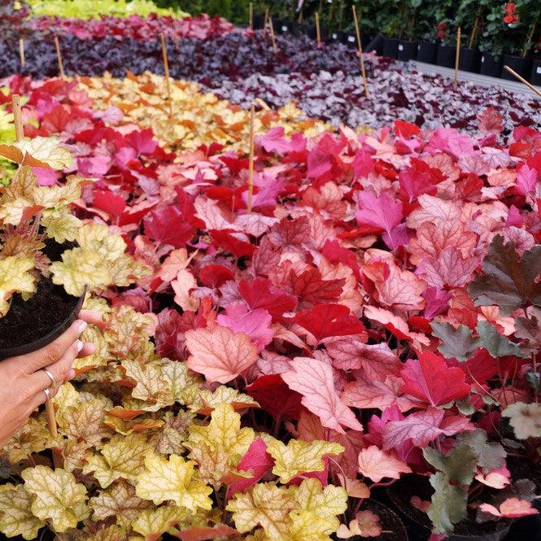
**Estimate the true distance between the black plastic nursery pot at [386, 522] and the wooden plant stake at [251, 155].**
26.7 inches

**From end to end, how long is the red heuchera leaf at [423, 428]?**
4.1 inches

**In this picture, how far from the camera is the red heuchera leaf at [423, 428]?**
41.3 inches

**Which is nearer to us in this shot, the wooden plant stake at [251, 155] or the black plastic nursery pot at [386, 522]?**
the black plastic nursery pot

